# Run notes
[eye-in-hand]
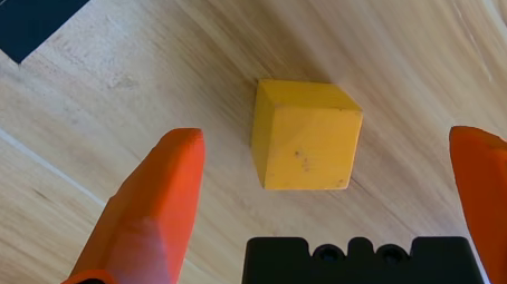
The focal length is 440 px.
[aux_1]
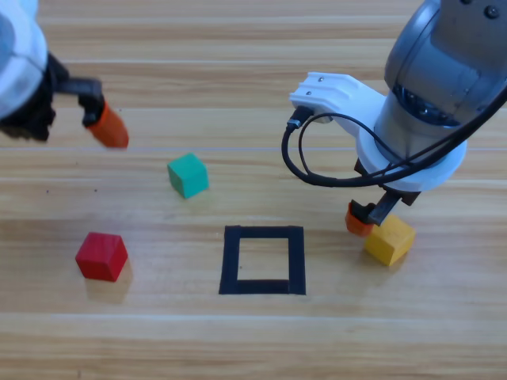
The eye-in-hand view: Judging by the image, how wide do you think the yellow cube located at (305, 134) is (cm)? 5.2 centimetres.
